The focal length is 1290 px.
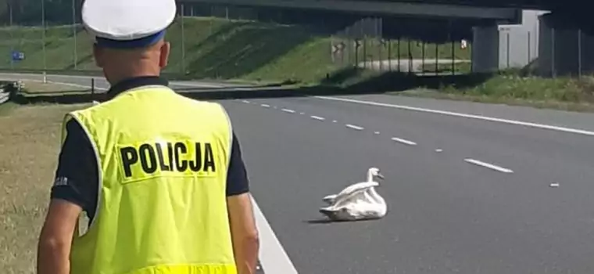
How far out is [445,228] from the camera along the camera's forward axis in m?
11.3

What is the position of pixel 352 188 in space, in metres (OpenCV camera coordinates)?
(0.52, 0.48, 12.09)

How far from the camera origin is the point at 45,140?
25375mm

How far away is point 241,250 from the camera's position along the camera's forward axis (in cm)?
344

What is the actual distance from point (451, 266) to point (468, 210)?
11.0 feet

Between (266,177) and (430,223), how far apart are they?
5504 mm

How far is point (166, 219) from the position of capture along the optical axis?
3.25 m

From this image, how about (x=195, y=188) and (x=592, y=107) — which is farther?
(x=592, y=107)

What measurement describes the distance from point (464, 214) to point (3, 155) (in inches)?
453

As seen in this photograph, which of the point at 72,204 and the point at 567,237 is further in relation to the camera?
the point at 567,237

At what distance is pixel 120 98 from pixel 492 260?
6.47 metres

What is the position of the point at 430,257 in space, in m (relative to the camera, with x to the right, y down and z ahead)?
(0.99, 0.90, 9.62)

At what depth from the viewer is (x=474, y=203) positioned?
13.2 metres

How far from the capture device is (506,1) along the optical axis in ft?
212

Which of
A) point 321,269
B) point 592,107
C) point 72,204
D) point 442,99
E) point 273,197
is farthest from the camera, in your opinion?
point 442,99

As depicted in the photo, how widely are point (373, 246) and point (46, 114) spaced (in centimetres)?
3056

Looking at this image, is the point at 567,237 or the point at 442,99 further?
the point at 442,99

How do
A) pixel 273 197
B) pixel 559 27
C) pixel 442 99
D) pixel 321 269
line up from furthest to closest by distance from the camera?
pixel 559 27 > pixel 442 99 > pixel 273 197 > pixel 321 269

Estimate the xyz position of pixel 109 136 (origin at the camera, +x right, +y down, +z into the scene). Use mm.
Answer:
(-469, -1, 3232)

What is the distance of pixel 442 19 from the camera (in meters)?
78.5

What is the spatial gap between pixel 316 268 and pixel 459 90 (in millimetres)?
43432

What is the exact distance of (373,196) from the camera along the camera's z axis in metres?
12.3

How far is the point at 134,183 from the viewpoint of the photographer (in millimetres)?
3240
